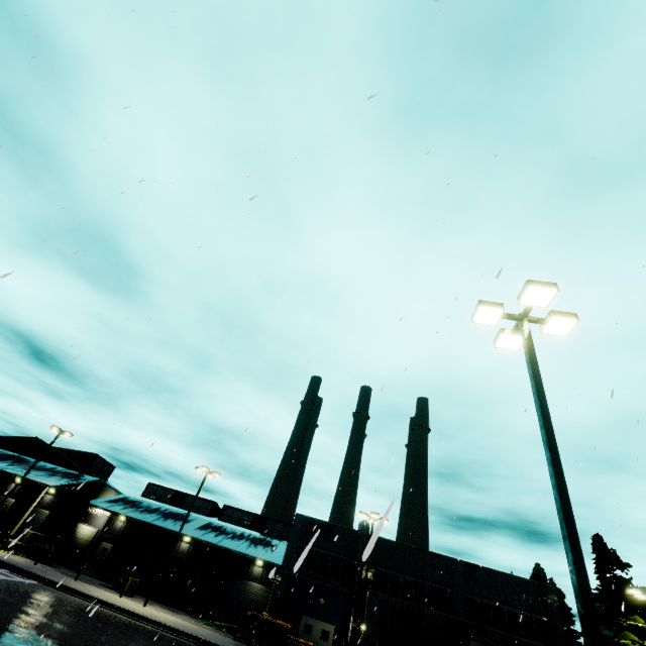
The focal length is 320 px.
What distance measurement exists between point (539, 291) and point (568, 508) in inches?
188

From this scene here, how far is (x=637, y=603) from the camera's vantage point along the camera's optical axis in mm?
24516

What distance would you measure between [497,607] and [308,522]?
18469 mm

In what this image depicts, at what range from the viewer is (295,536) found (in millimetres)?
32938

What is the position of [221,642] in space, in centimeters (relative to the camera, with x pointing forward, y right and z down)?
(2019, -634, 1997)

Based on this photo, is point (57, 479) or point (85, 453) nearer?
point (57, 479)

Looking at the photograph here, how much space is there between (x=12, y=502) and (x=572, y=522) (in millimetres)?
54459

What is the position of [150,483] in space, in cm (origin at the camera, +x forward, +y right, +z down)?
(4681, -2494, 2333)

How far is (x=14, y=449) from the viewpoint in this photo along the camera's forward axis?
137 feet

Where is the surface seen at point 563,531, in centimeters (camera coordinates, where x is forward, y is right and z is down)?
(546, 407, 353)

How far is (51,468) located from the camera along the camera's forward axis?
38.4m

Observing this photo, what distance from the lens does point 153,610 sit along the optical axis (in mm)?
23797

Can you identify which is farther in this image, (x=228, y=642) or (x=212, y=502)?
(x=212, y=502)

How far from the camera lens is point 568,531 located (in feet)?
17.7

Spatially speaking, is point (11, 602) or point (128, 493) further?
point (128, 493)

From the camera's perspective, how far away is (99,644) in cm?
1258

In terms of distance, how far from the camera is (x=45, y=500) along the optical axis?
37.4 metres

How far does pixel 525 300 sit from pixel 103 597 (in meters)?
30.8

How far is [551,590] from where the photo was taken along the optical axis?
29453mm

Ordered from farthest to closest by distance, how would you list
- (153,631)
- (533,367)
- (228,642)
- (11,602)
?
(228,642), (153,631), (11,602), (533,367)

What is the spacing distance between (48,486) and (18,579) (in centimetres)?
1599

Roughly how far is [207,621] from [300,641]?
11.0 metres

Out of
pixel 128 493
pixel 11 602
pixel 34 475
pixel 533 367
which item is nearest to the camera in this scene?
pixel 533 367
